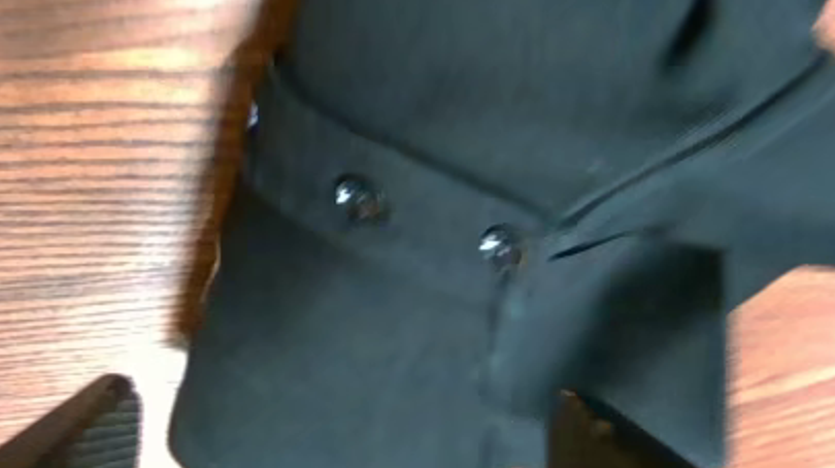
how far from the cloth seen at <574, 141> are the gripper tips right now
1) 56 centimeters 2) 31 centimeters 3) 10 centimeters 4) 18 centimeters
3

